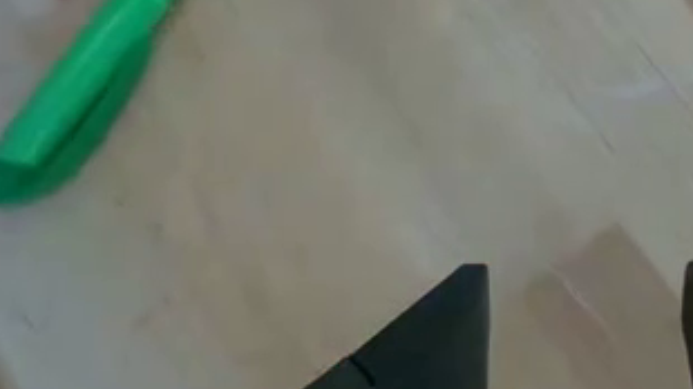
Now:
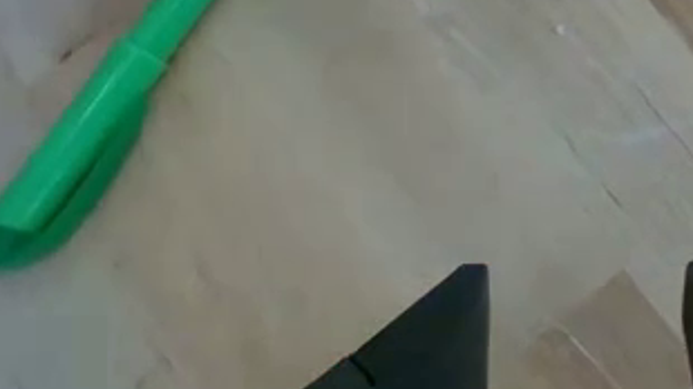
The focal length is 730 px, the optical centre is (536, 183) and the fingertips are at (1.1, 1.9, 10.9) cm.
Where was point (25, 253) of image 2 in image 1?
[31, 188]
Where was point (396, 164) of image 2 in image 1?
[397, 110]
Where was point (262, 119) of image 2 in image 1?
[265, 62]
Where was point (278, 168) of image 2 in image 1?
[280, 111]
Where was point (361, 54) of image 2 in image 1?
[363, 1]
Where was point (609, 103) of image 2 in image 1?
[608, 56]
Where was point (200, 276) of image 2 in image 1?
[203, 216]
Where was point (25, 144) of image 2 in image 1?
[28, 80]
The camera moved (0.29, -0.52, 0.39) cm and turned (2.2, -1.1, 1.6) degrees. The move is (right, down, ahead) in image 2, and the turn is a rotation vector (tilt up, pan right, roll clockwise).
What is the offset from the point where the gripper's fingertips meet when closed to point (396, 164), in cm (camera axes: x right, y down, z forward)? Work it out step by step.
Match in image 1: (397, 110)
Lens distortion: small
Without the rotation = (397, 110) rotated by (-2.2, 1.1, -1.6) degrees = (410, 142)
Shift in y = 142 - 164 = -22 px
Pixels from centre = 142 - 183 = -41 px
Depth = (focal length · move down - pixels from centre · move ahead) / shift = (730 · (-0.52) - (-41) · 0.39) / (-22) = (-379.6 - (-15.99)) / (-22) = -363.61 / (-22) = 16.5 cm
Right of the camera = (x - centre x) · depth / focal length = (396 - 536) · 16.5 / 730 = -3.2 cm
Down from the camera = (y - centre y) · depth / focal length = (164 - 183) · 16.5 / 730 = -0.4 cm
Offset = (right, down, depth) - fingertips = (-3.2, -0.4, 16.5) - (1.1, 1.9, 10.9) = (-4.3, -2.3, 5.6) cm
Is that point where the fingertips would close? no
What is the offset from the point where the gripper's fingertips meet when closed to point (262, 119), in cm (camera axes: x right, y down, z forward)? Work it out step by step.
Match in image 1: (265, 62)
Lens distortion: small
Without the rotation = (265, 62) rotated by (-2.2, 1.1, -1.6) degrees = (279, 99)
Shift in y = 99 - 119 = -20 px
Pixels from centre = 99 - 183 = -84 px
Depth = (focal length · move down - pixels from centre · move ahead) / shift = (730 · (-0.52) - (-84) · 0.39) / (-20) = (-379.6 - (-32.76)) / (-20) = -346.84 / (-20) = 17.3 cm
Right of the camera = (x - centre x) · depth / focal length = (262 - 536) · 17.3 / 730 = -6.5 cm
Down from the camera = (y - centre y) · depth / focal length = (119 - 183) · 17.3 / 730 = -1.5 cm
Offset = (right, down, depth) - fingertips = (-6.5, -1.5, 17.3) - (1.1, 1.9, 10.9) = (-7.6, -3.4, 6.4) cm
Is that point where the fingertips would close? no
